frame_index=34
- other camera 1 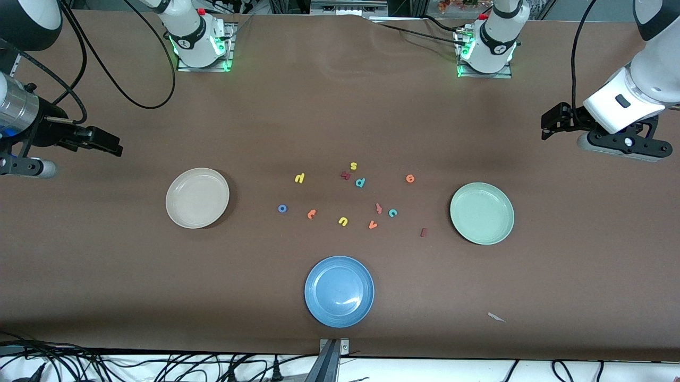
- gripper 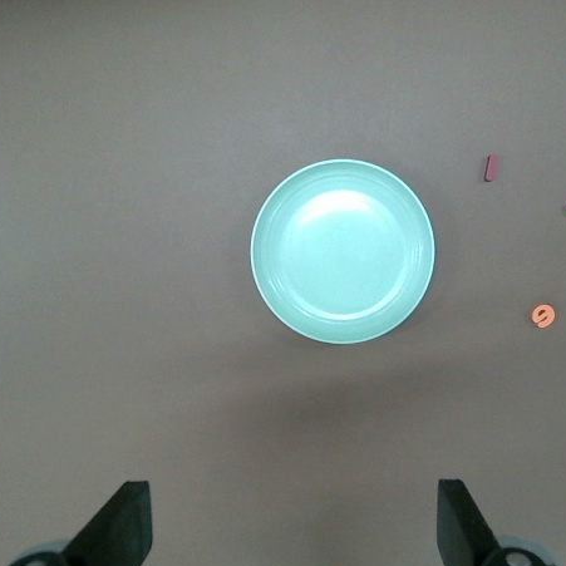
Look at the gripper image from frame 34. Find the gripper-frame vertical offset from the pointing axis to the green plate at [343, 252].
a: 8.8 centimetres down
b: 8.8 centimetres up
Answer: b
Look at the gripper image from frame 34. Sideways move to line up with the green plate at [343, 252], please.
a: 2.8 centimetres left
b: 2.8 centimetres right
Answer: b
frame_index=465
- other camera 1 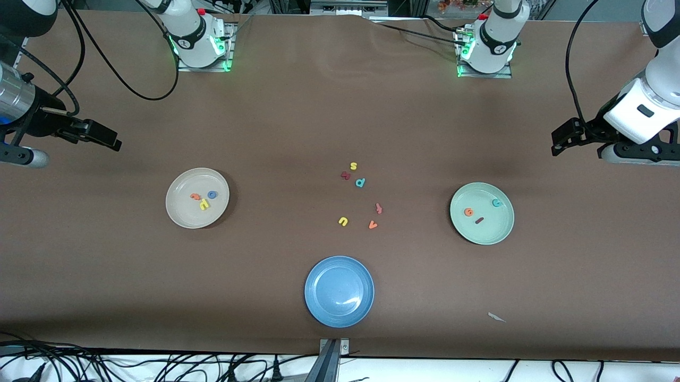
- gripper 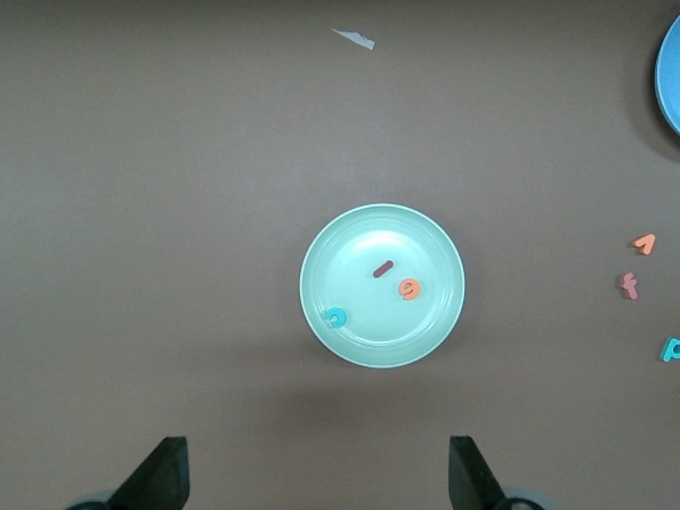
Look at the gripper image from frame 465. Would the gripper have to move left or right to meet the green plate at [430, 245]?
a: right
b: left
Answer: a
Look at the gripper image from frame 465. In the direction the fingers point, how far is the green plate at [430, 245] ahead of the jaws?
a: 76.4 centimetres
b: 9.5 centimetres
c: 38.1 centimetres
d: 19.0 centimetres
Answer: c
